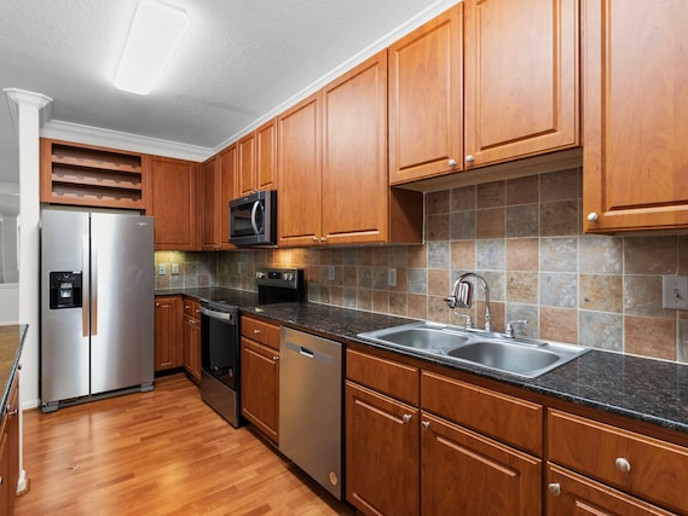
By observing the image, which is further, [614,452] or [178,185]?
[178,185]

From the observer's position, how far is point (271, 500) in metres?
1.88

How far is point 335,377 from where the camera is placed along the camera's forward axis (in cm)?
179

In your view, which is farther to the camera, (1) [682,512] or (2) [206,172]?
(2) [206,172]

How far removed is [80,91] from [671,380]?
363 centimetres

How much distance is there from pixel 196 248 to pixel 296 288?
160 centimetres

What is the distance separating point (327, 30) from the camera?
1984mm

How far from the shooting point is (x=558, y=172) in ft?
5.21

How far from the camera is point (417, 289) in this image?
216 centimetres

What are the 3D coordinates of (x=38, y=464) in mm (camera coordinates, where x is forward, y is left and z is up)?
(2180, 1801, -1217)

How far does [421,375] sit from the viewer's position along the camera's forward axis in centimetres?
141

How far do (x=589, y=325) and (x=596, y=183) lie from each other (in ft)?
2.08

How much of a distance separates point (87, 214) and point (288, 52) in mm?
2133

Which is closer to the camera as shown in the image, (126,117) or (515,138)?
(515,138)

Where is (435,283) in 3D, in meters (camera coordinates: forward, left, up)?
(2.06, -0.51, -0.14)

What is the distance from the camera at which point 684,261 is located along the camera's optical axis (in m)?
1.28

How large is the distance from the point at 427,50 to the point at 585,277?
1209 millimetres

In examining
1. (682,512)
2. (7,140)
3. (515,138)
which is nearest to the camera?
(682,512)

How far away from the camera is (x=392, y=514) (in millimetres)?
1509

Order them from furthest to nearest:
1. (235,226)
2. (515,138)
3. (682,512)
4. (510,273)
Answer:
(235,226) → (510,273) → (515,138) → (682,512)

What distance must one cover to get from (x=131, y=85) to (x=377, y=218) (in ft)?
6.40

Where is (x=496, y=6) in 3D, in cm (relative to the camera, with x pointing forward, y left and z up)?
(143, -59, 97)

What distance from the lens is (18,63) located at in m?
2.29
